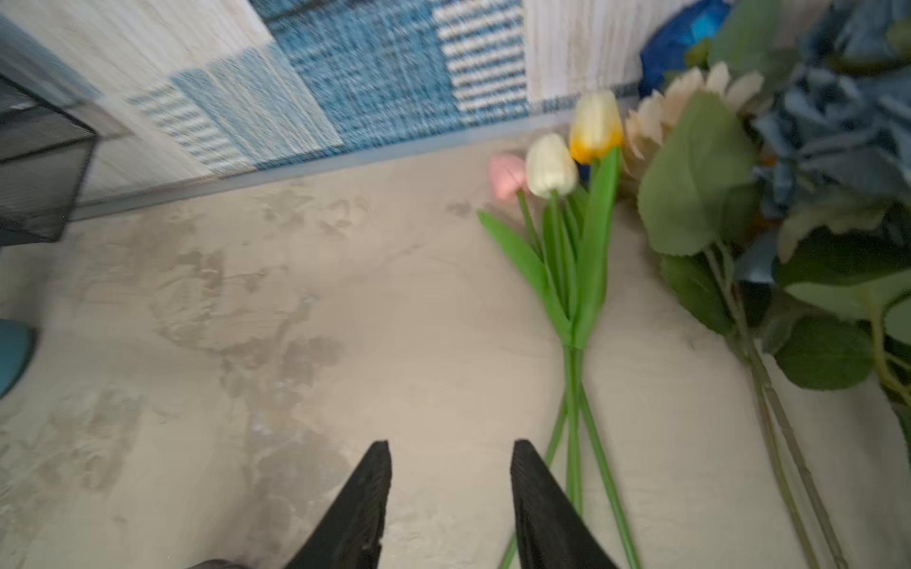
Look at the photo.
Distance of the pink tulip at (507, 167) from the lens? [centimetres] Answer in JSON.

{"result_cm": 25}

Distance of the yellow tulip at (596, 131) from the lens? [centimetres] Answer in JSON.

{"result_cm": 21}

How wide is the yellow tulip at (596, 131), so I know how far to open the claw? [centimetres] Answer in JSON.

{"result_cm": 3}

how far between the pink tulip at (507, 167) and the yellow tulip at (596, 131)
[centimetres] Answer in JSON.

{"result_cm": 7}

